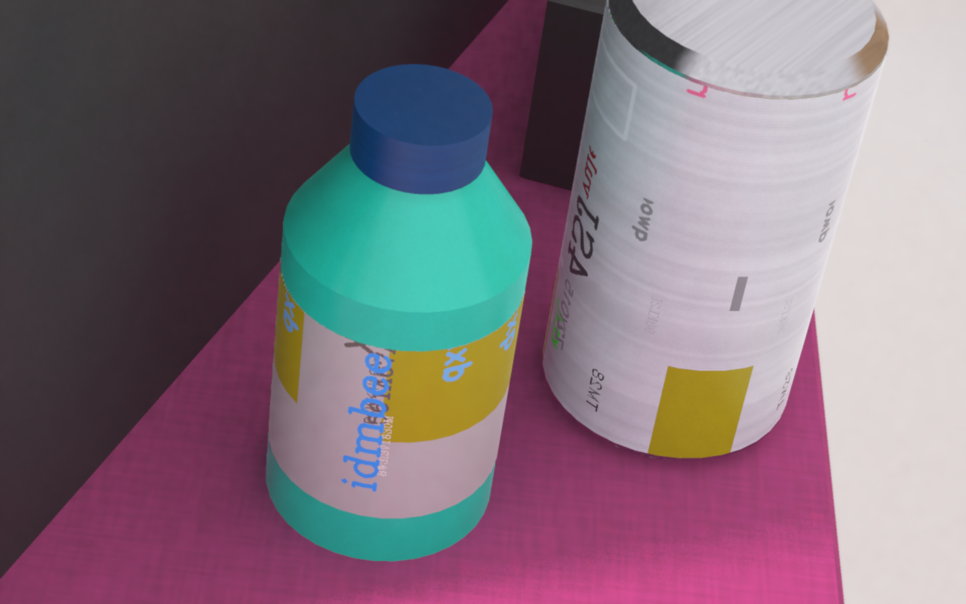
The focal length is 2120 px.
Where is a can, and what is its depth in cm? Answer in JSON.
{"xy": [706, 214], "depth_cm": 49.1}
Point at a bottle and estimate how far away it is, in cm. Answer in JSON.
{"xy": [396, 325], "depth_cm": 46.1}
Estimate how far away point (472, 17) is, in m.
0.675
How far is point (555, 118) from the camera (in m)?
0.614
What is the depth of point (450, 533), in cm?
51.2
